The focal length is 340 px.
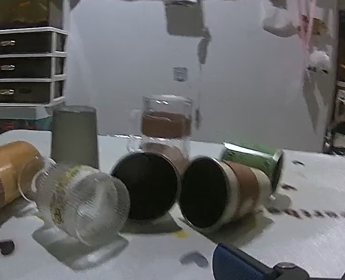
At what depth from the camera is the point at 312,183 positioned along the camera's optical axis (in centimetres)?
57.4

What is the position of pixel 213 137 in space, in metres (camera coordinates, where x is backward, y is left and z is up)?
(-1.395, -0.169, 0.010)

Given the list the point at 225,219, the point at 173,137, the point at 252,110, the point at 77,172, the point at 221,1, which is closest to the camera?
the point at 77,172

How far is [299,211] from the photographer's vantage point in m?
0.453

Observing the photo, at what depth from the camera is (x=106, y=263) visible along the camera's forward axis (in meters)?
0.295

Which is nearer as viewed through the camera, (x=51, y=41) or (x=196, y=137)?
(x=51, y=41)

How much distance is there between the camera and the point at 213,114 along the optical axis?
1377 millimetres

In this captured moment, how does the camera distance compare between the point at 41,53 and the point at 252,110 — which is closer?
the point at 41,53

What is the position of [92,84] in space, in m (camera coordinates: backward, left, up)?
(-1.348, 0.322, 0.231)

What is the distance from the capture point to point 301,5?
1255 millimetres

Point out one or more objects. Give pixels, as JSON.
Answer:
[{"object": "clear ribbed glass cup", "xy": [83, 203]}]

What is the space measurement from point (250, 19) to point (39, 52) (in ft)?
2.699

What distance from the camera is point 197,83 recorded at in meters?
1.352

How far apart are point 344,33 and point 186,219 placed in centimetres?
368.6

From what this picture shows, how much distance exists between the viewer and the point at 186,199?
1.320ft

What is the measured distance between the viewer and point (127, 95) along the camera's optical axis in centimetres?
136.0

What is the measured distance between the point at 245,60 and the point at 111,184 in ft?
3.685

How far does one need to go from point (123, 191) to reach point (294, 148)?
120.9 cm
